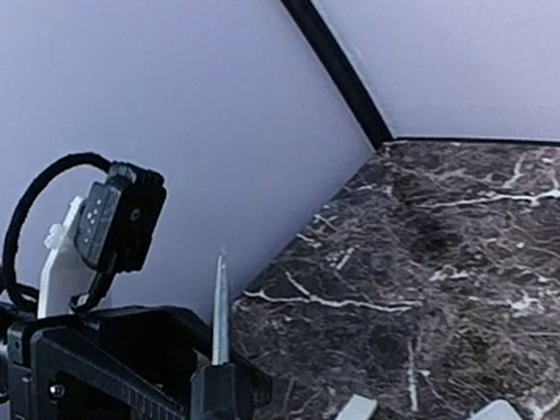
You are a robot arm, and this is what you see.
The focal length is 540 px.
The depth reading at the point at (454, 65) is 0.702 m.
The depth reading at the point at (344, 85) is 0.881 m.
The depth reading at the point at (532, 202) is 0.567 m.
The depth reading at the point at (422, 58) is 0.735 m.
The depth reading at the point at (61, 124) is 0.653 m.
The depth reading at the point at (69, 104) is 0.658 m.
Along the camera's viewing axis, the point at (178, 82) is 0.740 m out.
